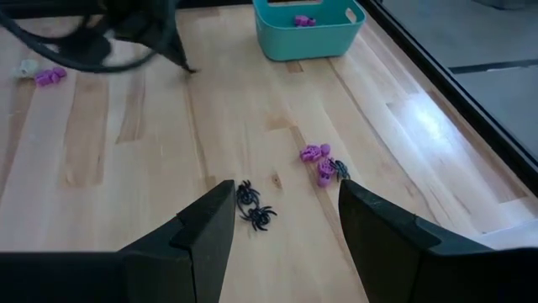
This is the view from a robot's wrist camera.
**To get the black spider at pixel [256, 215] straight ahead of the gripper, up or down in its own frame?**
Down.

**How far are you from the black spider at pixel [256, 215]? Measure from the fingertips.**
15.9 centimeters.

